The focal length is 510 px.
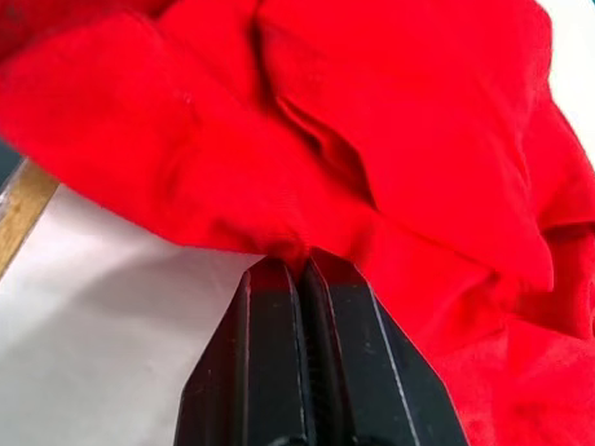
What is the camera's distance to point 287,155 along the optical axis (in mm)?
112

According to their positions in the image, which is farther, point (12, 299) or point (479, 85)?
point (479, 85)

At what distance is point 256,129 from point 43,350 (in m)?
0.06

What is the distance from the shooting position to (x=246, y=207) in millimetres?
88

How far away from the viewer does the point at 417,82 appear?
136mm

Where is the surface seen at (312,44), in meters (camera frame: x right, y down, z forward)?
(0.003, -0.042, 0.118)

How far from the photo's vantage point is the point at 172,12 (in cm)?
9.9

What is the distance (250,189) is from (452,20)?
0.358 ft

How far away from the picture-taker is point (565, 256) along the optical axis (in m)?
0.18

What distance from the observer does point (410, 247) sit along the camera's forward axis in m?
0.13

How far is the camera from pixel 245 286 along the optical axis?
76 mm

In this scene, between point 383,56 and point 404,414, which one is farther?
point 383,56

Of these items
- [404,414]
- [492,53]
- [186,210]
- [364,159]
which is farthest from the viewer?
[492,53]

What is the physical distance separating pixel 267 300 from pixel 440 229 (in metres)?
0.07

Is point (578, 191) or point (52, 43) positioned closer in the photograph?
point (52, 43)

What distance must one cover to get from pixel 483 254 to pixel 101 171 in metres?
0.10

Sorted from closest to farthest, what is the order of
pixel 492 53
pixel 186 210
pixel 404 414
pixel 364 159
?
pixel 404 414 < pixel 186 210 < pixel 364 159 < pixel 492 53

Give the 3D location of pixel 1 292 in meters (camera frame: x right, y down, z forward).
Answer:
(-0.052, 0.012, 0.086)

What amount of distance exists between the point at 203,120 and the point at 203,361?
1.67 inches

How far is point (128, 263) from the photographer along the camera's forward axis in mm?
95

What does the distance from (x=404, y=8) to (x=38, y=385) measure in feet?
0.42

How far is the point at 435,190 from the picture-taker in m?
0.13

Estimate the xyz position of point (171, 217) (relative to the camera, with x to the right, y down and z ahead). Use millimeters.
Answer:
(-22, -1, 86)
